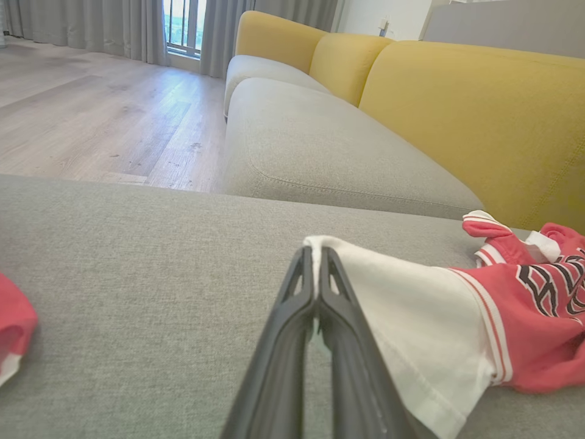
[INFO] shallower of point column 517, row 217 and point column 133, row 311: point column 133, row 311
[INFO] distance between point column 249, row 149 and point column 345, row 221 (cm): 33.7
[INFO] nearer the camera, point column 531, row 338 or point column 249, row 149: point column 531, row 338
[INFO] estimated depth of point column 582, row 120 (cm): 52.0
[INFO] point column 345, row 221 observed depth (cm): 32.5
